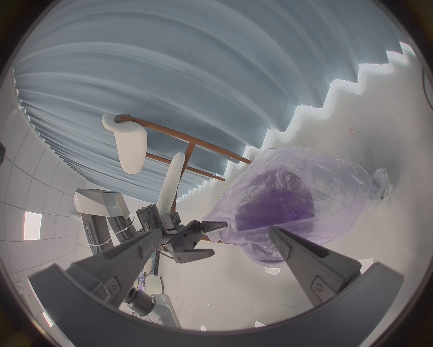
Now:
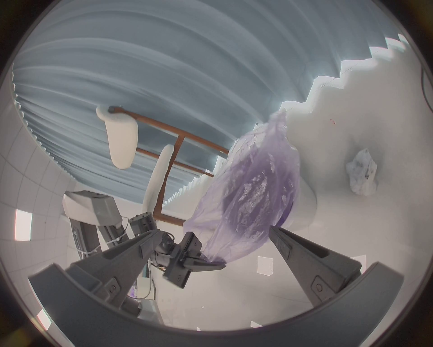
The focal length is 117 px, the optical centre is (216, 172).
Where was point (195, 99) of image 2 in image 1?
[206, 104]
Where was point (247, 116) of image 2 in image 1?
[260, 121]
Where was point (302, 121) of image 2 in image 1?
[318, 127]
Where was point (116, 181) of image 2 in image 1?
[126, 181]
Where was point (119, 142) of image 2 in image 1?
[128, 149]
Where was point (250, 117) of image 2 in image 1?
[262, 122]
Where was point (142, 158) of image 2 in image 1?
[153, 162]
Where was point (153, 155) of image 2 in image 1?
[163, 161]
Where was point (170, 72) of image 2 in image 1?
[178, 76]
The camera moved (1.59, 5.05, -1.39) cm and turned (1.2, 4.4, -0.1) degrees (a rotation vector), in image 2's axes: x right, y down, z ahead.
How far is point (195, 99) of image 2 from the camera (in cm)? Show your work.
Same point in image 1: (206, 104)
Lens distortion: too large to triangulate
Estimated depth: about 50.9 cm
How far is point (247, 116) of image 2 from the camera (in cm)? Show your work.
Same point in image 1: (260, 121)
Lens distortion: too large to triangulate
Estimated depth: about 62.5 cm
